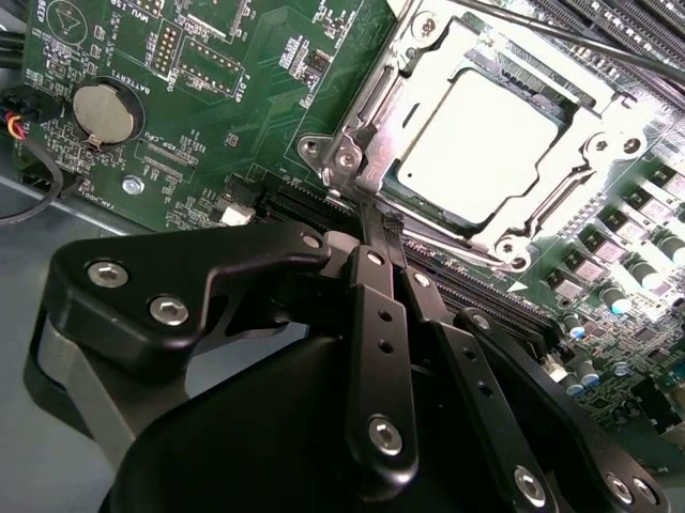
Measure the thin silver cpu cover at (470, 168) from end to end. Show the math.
Real span ≈ 4.2 cm
Endpoints: (445, 208), (517, 96)
Apparent span = √((517 - 445)² + (208 - 96)²) = 133 px
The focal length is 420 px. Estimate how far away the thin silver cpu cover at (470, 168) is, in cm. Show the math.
Depth = focal length · real span / apparent span = 420 · 4.2 / 133 = 13.3 cm
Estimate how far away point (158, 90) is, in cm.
14.1
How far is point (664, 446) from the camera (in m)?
0.195
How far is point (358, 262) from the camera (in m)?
0.113
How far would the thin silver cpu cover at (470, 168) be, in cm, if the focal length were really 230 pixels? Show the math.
Depth = focal length · real span / apparent span = 230 · 4.2 / 133 = 7.3 cm
